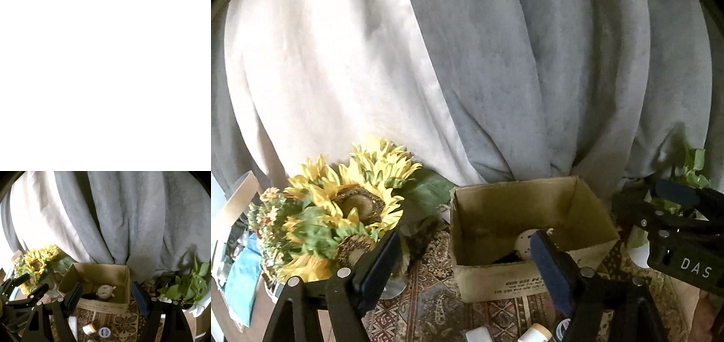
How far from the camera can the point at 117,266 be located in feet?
0.960

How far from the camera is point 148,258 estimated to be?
206 millimetres

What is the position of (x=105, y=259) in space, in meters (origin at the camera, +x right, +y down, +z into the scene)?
(-0.004, -0.006, 0.287)

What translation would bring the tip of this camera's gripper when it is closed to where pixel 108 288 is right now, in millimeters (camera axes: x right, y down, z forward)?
(7, 78, 204)

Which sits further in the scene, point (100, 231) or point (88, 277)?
point (88, 277)

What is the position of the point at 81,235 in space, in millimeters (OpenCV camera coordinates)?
(-78, -80, 233)

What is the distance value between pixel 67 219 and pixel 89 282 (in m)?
0.316

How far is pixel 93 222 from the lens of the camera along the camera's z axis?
196 millimetres

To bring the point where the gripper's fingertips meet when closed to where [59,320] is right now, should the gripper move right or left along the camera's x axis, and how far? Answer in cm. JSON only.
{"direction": "left", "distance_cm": 4.0}

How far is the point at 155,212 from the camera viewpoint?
119 millimetres

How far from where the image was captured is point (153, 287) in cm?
32.9

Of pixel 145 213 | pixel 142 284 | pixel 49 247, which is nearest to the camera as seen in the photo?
pixel 145 213

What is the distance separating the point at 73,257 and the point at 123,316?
32.7cm

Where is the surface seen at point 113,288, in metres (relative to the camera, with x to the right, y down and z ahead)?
(0.032, 0.120, 0.347)

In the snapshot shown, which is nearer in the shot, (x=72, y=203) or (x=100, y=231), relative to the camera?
(x=72, y=203)

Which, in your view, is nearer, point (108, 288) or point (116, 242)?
point (116, 242)

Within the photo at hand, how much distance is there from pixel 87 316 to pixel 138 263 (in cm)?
28.8

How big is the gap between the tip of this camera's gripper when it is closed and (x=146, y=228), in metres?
0.136

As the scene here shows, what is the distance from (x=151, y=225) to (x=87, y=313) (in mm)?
375

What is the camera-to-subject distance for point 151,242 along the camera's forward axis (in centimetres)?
16.8

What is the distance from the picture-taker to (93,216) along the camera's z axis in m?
0.204

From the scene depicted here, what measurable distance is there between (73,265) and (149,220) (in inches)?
12.45

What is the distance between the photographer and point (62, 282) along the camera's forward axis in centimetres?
25.5

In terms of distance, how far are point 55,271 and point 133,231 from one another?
0.354 metres

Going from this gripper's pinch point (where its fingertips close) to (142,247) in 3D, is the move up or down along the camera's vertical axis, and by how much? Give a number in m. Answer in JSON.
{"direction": "up", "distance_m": 0.070}

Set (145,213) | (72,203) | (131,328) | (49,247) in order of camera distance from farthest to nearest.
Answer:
(49,247)
(131,328)
(72,203)
(145,213)

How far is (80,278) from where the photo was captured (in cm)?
37.7
